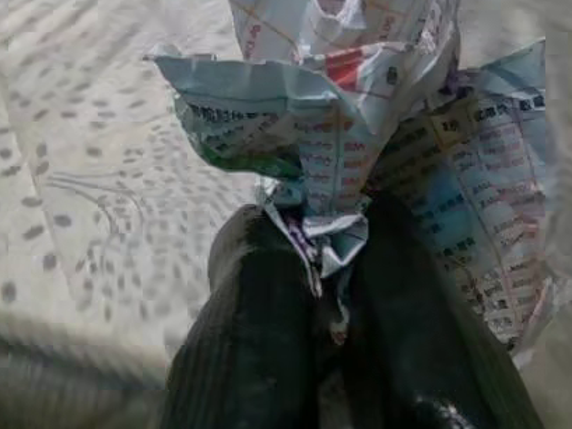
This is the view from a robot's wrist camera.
Of the spot at pixel (115, 140) and the spot at pixel (381, 315), the more remote from the camera is the spot at pixel (115, 140).
The depth of the spot at pixel (304, 246) is 0.075 metres.
Comparing how far the spot at pixel (258, 208) and the spot at pixel (158, 284) are from the camera, the farther is the spot at pixel (158, 284).
